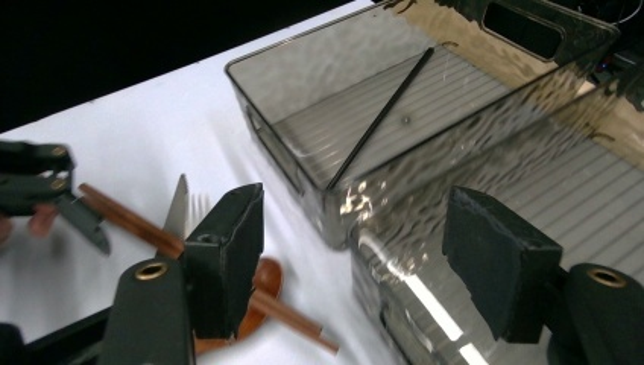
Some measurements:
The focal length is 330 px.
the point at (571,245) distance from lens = 8.8 in
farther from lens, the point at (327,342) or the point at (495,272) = the point at (327,342)
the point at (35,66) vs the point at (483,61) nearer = the point at (483,61)
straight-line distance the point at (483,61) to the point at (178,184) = 12.9 in
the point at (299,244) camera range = 9.6 in
